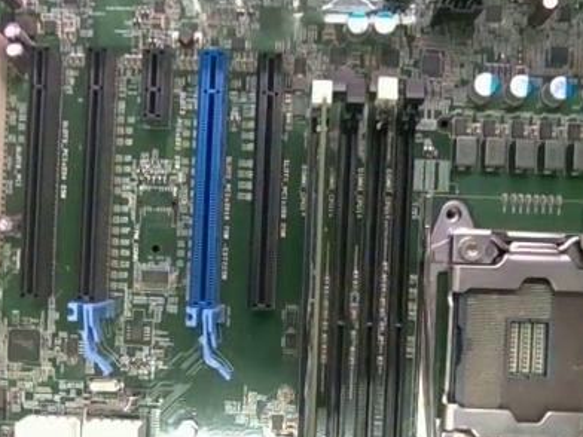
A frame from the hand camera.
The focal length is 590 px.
Question: How far apart are pixel (423, 176) and pixel (110, 379) in real space, point to point (inches)?
Answer: Around 5.3 in, point to point.

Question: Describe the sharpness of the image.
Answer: Slightly soft and blurry.

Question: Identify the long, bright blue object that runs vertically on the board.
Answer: It is an expansion card slot.

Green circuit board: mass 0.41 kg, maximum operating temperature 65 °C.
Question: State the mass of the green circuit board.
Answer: The green circuit board has a mass of 0.41 kg.

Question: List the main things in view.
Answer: A green motherboard with expansion slots, memory slots, a processor socket, capacitors and small electronic components is in view.

Question: depth of pixel (381, 8)
In inches, please.
Answer: Somewhere near 8.6 in.

